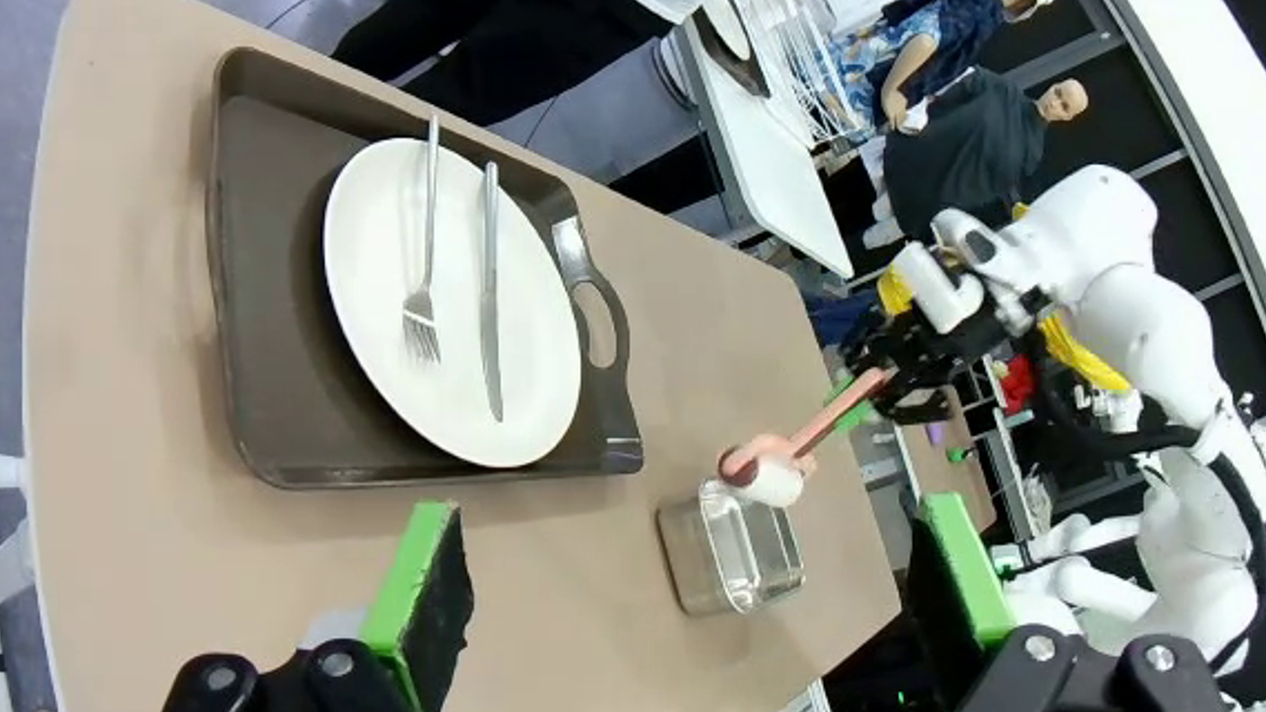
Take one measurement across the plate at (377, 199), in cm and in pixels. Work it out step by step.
Real size ≈ 25.1 cm
Edges: (373, 145), (531, 461)
Size in pixels = √((531 - 373)² + (461 - 145)²) = 353 px
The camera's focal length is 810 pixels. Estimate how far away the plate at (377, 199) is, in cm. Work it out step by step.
Depth = focal length · real size / size in pixels = 810 · 25.1 / 353 = 57.6 cm
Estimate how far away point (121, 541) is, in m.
0.30
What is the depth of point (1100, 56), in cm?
358.2
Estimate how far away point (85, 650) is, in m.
0.26
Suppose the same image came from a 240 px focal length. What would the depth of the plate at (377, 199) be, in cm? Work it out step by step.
Depth = focal length · real size / size in pixels = 240 · 25.1 / 353 = 17.1 cm
